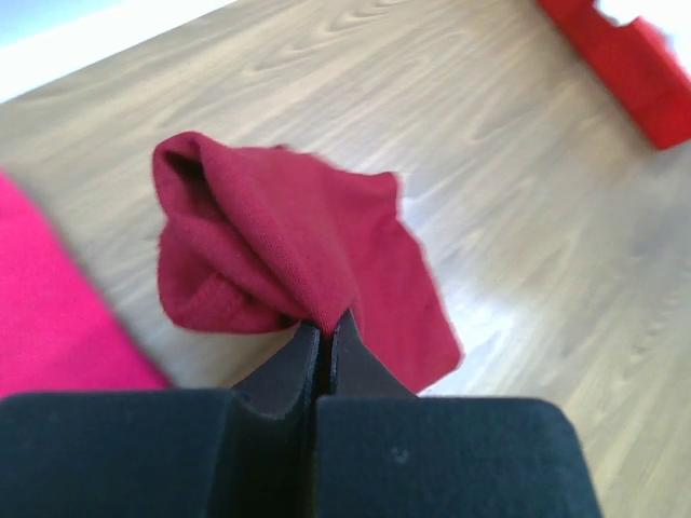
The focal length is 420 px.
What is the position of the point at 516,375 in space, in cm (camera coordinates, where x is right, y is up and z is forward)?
(15.3, -10.1, 38.3)

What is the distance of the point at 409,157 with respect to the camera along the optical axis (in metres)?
0.40

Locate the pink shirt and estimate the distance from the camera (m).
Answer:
(48,312), 0.258 m

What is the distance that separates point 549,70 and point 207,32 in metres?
0.38

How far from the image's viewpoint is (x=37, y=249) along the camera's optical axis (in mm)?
262

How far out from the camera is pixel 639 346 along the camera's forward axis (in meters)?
0.44

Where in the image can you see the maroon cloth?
(293, 239)

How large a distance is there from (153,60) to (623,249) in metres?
0.50

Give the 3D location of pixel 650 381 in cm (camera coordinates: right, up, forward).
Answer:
(31.3, -12.1, 43.3)

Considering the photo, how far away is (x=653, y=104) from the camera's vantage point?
0.48 m

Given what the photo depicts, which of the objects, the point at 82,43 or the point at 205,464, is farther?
the point at 82,43

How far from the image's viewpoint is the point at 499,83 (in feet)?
1.51

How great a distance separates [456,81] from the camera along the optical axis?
1.451 feet

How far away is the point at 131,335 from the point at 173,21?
0.870ft

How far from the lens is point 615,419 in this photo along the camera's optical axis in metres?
0.41

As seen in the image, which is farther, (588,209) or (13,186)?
(588,209)

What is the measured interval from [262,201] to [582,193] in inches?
17.52

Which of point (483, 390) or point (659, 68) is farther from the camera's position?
point (659, 68)

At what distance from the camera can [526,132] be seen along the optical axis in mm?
457
